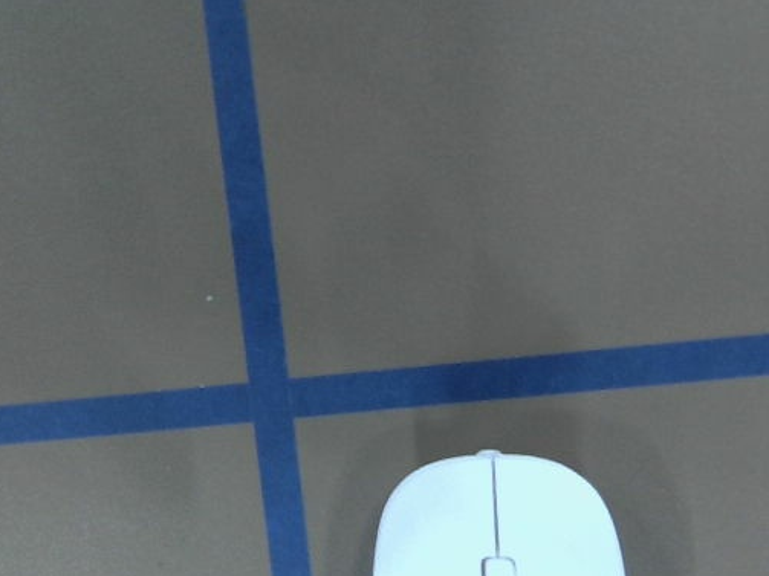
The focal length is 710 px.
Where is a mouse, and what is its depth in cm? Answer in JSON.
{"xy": [491, 544], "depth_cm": 15.1}
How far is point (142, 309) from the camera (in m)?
0.174
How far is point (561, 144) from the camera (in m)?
0.166
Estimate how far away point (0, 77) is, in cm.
17.2
